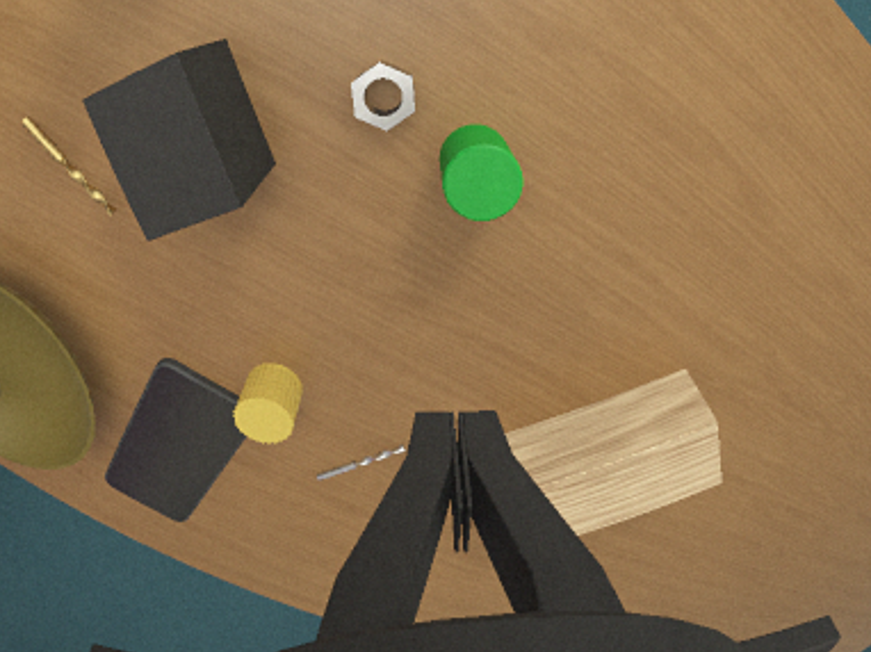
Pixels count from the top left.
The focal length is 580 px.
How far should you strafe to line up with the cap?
8.5 cm to the left
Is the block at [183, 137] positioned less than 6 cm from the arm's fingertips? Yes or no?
No
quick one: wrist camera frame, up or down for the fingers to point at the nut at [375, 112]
Up
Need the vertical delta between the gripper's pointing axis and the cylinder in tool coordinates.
3.9 cm up
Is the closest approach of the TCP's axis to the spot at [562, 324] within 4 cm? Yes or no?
No
